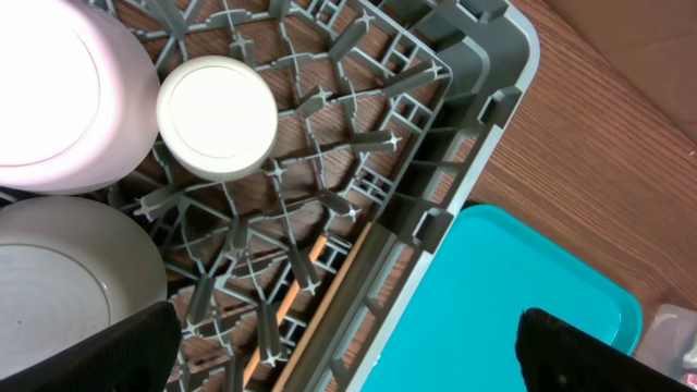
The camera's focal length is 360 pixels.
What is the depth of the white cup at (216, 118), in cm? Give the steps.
Real span ≈ 5.6 cm
Opposite edges: (157, 118), (278, 118)
Span in the image = 278 - 157 = 121 px
Distance from the camera = focal length · real span / span in the image = 360 · 5.6 / 121 = 16.7 cm
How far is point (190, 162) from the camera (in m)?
0.172
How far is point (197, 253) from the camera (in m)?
0.275
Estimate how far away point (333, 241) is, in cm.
30.0
